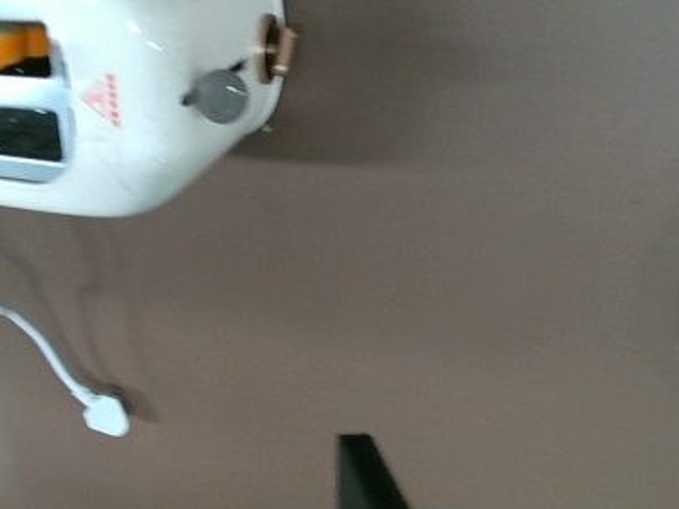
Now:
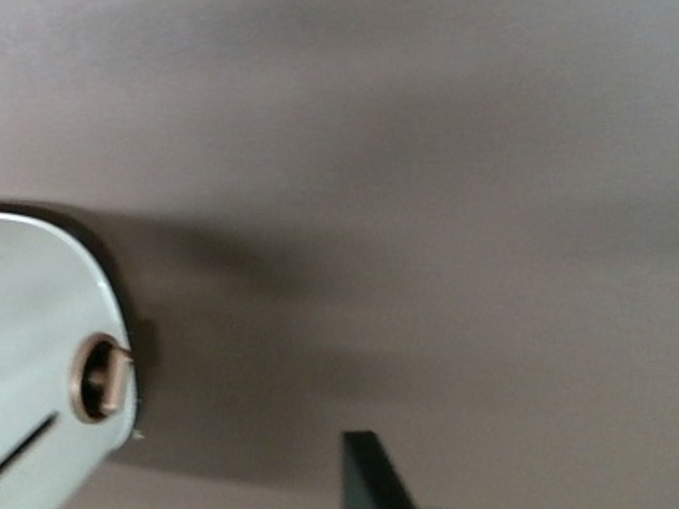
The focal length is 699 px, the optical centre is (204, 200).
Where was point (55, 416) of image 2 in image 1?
[247, 61]
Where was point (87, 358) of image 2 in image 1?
[266, 32]
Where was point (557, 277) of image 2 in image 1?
out of view
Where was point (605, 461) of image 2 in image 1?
[642, 128]
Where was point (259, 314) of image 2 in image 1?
[392, 17]
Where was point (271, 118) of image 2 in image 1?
out of view
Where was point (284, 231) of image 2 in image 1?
out of view
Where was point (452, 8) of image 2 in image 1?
out of view
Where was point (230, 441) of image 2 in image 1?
[345, 129]
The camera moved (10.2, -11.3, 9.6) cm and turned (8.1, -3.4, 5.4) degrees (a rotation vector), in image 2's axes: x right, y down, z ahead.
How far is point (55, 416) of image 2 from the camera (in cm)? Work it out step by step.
In image 1: (247, 61)
Lens distortion: small
With the camera's turn undone = (247, 61) rotated by (-8.1, 3.4, -5.4) degrees = (279, 156)
Disparity in y = 156 - 416 = -260 px
Pixels from centre = 156 - 200 = -44 px
Depth = (focal length * move down - pixels from centre * move ahead) / disparity = (699 * (-11.3) - (-44) * 9.6) / (-260) = (-7898.7 - (-422.4)) / (-260) = -7476.3 / (-260) = 28.8 cm
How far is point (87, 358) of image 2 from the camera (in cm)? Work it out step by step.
In image 1: (266, 32)
Lens distortion: small
With the camera's turn undone = (266, 32) rotated by (-8.1, 3.4, -5.4) degrees = (295, 126)
Disparity in y = 126 - 358 = -232 px
Pixels from centre = 126 - 200 = -74 px
Depth = (focal length * move down - pixels from centre * move ahead) / disparity = (699 * (-11.3) - (-74) * 9.6) / (-232) = (-7898.7 - (-710.4)) / (-232) = -7188.3 / (-232) = 31.0 cm
